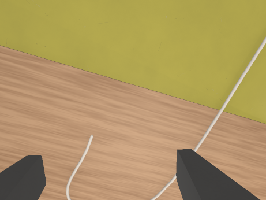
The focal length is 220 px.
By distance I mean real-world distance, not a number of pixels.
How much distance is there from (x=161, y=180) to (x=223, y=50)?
240 mm

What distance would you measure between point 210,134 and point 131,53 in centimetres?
18.7

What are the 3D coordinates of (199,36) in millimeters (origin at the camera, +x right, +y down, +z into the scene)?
(96, -92, 320)

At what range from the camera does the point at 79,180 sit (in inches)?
15.21

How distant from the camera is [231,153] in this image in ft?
1.235

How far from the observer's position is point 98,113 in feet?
1.147

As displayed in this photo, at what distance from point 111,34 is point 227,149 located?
0.879ft

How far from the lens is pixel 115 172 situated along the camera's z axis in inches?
15.09

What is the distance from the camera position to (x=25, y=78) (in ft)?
1.086

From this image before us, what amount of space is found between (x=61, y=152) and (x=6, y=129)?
0.310 feet

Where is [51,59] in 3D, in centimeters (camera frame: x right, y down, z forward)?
(-12.1, -6.0, 32.5)

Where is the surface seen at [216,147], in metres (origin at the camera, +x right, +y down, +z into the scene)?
(0.141, 0.081, 0.372)

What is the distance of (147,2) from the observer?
304mm

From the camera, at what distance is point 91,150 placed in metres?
0.370

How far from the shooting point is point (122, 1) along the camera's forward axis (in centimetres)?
30.4

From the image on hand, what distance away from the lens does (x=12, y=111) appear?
34.6 centimetres
